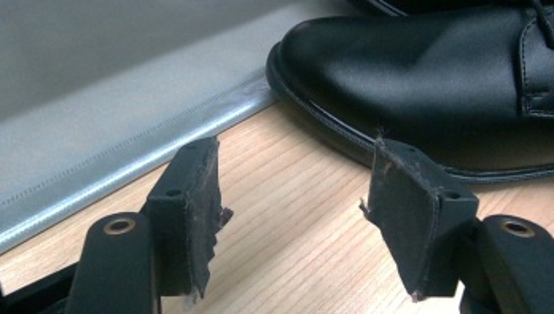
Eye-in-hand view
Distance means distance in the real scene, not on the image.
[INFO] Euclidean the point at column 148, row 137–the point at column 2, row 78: 116 mm
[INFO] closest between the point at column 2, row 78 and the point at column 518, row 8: The point at column 518, row 8
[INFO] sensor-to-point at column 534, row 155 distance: 186 mm
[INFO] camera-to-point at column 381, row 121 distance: 186 mm
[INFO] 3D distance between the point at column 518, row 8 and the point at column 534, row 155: 76 mm
